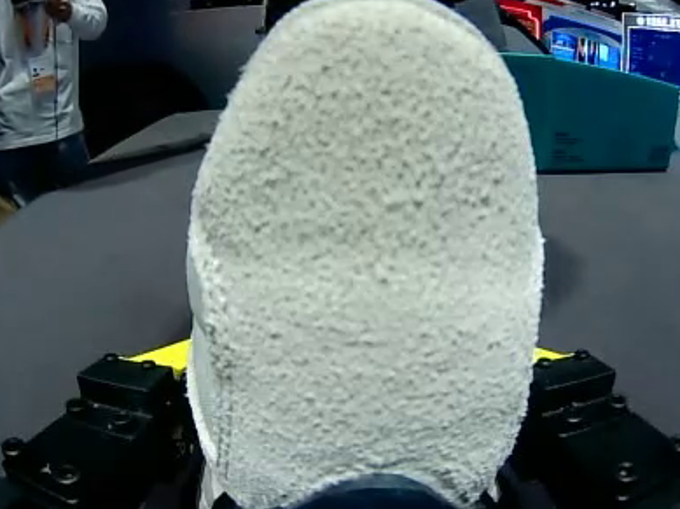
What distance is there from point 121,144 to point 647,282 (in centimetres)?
75.0

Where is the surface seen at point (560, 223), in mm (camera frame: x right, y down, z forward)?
(187, -22, 275)

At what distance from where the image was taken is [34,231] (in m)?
0.262

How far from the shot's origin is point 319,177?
5.3 cm

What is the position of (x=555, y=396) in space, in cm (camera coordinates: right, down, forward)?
(4.7, 3.3, 6.9)

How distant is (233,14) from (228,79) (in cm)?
46.4

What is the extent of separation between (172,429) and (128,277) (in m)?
0.168

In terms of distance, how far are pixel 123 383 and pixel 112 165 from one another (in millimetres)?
487

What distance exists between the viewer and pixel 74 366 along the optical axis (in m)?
0.141

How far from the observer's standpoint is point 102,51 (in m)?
1.990

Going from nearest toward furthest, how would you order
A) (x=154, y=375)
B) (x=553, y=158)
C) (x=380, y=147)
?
(x=380, y=147) < (x=154, y=375) < (x=553, y=158)

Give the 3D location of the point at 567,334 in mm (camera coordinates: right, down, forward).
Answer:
(115, 45, 162)

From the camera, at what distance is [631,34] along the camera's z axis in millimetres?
3970

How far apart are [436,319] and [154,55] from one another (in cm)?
279.4

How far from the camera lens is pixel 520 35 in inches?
91.30

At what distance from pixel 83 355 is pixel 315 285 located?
0.163m

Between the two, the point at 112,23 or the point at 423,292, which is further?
the point at 112,23

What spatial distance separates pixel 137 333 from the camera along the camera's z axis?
16.8 centimetres

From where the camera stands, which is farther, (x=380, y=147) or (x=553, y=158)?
(x=553, y=158)

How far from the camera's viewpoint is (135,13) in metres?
1.916

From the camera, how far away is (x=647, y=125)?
370 millimetres

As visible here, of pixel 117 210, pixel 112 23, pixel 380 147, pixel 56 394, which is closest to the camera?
pixel 380 147

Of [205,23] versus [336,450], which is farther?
[205,23]
